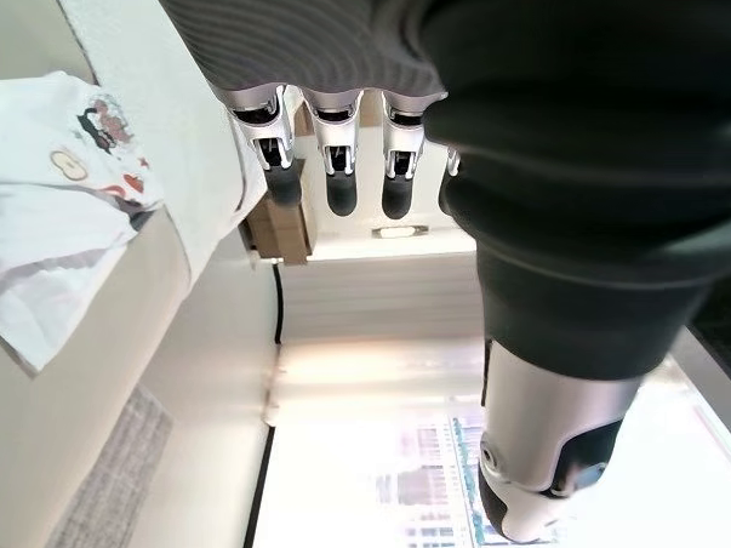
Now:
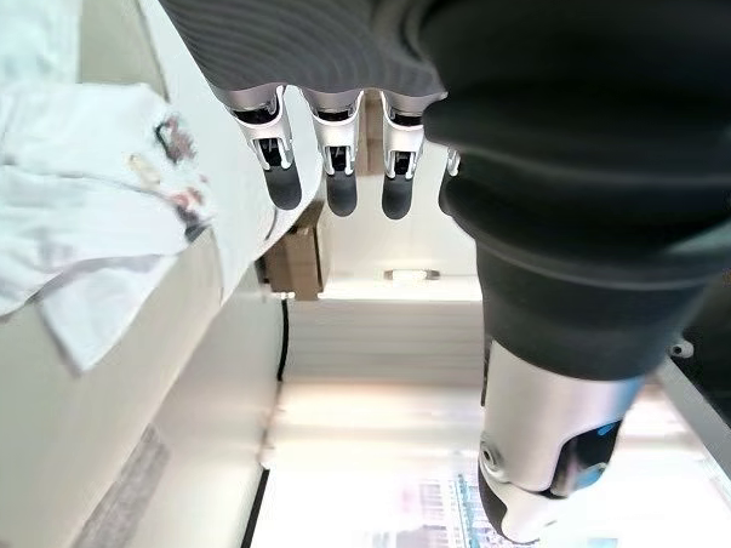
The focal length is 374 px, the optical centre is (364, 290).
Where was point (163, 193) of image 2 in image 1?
[93, 187]
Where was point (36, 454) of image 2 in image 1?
[5, 450]
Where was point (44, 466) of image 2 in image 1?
[15, 460]
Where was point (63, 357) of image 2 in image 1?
[15, 358]
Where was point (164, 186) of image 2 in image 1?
[94, 178]
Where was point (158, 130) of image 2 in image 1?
[83, 118]
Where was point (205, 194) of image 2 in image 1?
[145, 179]
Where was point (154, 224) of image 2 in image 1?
[90, 220]
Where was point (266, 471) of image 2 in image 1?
[271, 428]
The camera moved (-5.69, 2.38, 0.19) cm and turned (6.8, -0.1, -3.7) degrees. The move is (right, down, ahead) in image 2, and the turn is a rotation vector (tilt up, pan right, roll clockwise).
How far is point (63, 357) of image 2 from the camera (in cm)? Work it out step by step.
Same point in image 1: (15, 358)
Lens distortion: small
With the camera's turn undone = (15, 358) rotated by (-6.8, 0.1, 3.7) degrees = (2, 381)
Disparity in x = 2 - 63 = -61 px
Pixels from centre = 2 - 364 = -362 px
Depth = (focal length * move right - pixels from centre * move ahead) / disparity = (374 * (-5.69) - (-362) * 0.19) / (-61) = (-2128.06 - (-68.78)) / (-61) = -2059.28 / (-61) = 33.8 cm
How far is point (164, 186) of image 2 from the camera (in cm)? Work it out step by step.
Same point in image 1: (94, 178)
Lens distortion: small
With the camera's turn undone = (94, 178) rotated by (-6.8, 0.1, 3.7) degrees = (109, 209)
Disparity in x = 109 - 164 = -55 px
Pixels from centre = 109 - 364 = -255 px
Depth = (focal length * move right - pixels from centre * move ahead) / disparity = (374 * (-5.69) - (-255) * 0.19) / (-55) = (-2128.06 - (-48.45)) / (-55) = -2079.61 / (-55) = 37.8 cm
